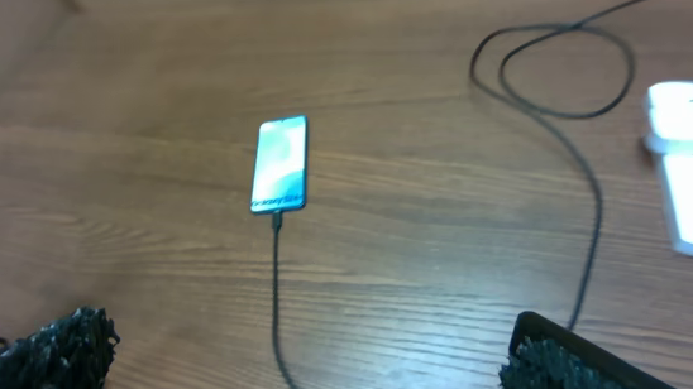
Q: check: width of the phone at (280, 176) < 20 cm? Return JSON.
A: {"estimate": true}
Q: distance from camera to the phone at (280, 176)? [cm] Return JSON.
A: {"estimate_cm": 56.4}
